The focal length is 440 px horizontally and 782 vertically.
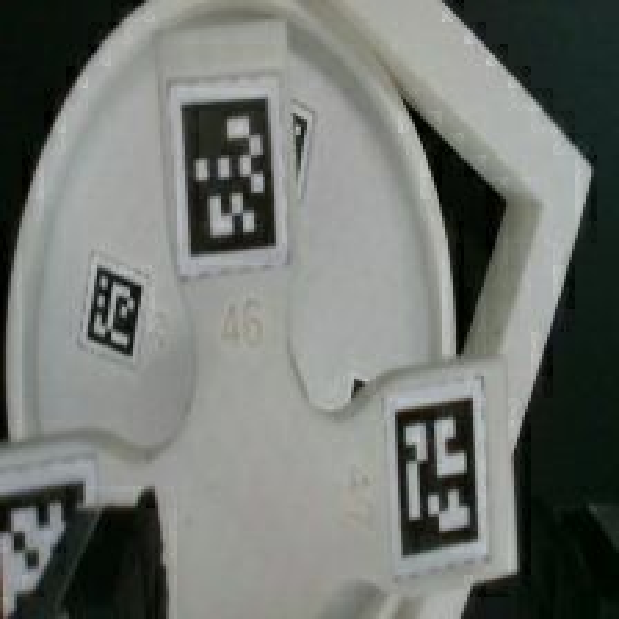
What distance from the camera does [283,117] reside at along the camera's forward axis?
10.2 cm

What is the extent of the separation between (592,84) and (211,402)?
22.9cm

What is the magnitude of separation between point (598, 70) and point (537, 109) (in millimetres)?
64

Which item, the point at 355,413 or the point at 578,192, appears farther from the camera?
the point at 578,192

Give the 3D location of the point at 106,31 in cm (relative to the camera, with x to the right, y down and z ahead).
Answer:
(-9.3, -6.8, 19.6)

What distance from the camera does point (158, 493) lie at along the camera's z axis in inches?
3.84

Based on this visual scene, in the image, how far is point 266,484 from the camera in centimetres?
10.1

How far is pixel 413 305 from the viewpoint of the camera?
22.2 cm

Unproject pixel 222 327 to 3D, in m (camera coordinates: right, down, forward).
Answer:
(-0.021, 0.003, 0.100)

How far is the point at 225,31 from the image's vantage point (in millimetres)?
101

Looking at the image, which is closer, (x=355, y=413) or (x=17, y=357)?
(x=355, y=413)

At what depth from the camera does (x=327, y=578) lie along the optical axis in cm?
10.3

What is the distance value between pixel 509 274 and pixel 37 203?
0.699 ft

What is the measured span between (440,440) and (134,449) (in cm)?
7.3

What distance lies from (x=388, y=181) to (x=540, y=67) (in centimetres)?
8.8

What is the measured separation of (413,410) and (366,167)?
0.119 metres

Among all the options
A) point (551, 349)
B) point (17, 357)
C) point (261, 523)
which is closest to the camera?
point (261, 523)

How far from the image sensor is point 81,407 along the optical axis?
20.1 cm

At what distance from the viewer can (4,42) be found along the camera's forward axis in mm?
189

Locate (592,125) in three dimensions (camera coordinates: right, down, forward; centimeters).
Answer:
(14.8, -5.3, 23.3)

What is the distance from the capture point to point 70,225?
195mm

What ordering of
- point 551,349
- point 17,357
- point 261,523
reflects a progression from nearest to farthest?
1. point 261,523
2. point 17,357
3. point 551,349
